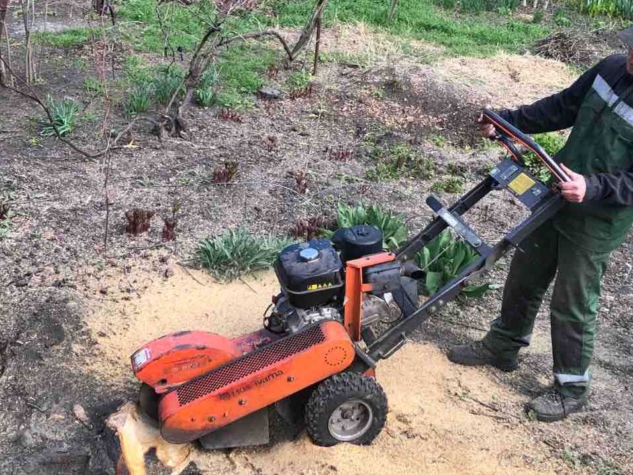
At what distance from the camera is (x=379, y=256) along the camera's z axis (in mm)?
3314

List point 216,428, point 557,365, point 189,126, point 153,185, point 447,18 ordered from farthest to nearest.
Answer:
1. point 447,18
2. point 189,126
3. point 153,185
4. point 557,365
5. point 216,428

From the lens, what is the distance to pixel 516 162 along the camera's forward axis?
3.44 m

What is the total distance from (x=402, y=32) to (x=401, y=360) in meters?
6.90

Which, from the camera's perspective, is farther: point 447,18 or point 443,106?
point 447,18

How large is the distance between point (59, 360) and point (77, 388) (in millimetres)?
227

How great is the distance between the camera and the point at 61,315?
4.11 meters

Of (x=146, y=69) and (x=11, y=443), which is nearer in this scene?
(x=11, y=443)

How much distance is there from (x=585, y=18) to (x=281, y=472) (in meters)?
10.5

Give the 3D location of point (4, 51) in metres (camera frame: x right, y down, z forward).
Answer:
(-3.09, -1.85, 7.83)

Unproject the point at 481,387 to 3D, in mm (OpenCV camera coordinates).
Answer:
(833, 757, 3975)

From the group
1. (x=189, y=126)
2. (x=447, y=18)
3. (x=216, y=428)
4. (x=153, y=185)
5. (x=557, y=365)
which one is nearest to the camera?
(x=216, y=428)

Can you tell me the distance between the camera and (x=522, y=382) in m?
4.07

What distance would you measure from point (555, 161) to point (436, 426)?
4.34 ft

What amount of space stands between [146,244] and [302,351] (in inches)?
81.2

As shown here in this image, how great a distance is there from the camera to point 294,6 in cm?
1063

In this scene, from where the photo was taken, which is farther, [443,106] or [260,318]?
[443,106]

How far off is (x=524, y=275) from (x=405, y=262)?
0.72 meters

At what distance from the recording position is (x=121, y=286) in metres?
4.45

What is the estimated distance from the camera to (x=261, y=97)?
7540 mm

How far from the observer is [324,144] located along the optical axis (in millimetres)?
6742

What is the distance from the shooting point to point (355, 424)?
3.45 meters

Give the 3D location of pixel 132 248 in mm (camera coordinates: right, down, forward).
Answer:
(-1116, 65, 4819)
